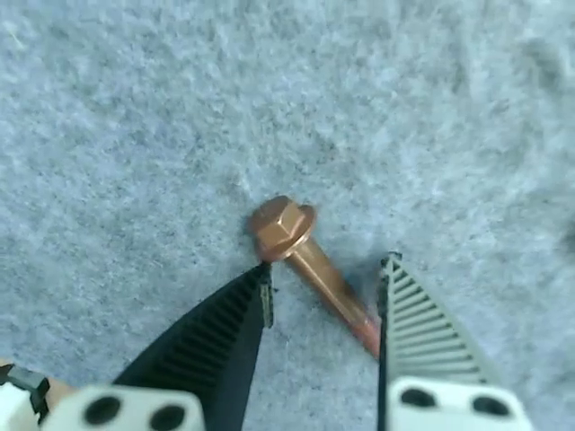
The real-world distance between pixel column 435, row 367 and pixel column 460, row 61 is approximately 7.2 centimetres.
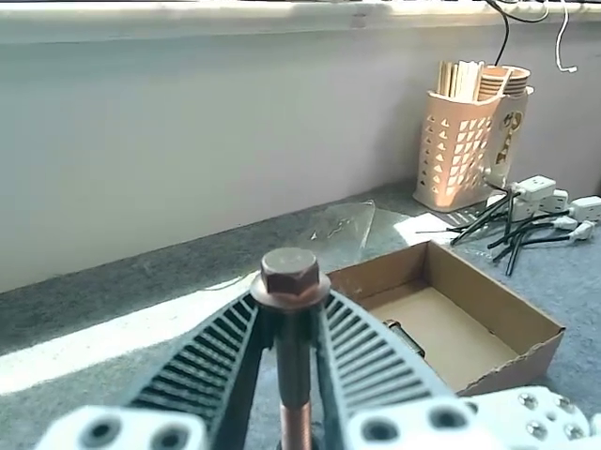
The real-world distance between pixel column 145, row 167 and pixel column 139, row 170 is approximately 0.7 centimetres.
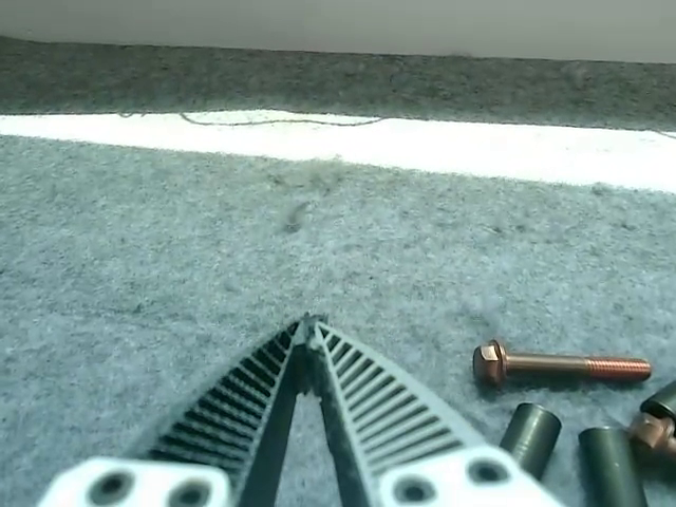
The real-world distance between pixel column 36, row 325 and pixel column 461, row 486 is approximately 23.9 centimetres.
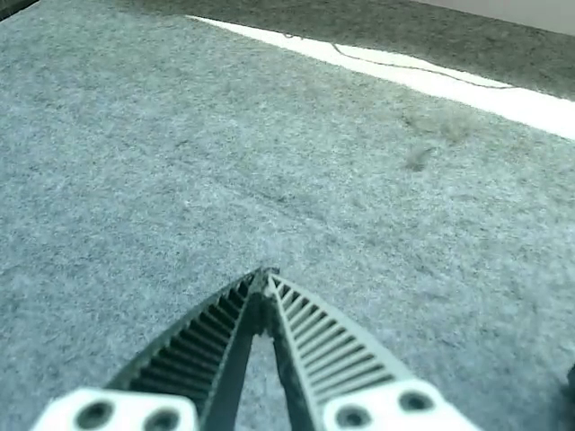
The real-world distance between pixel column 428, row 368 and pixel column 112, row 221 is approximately 19.7 centimetres.
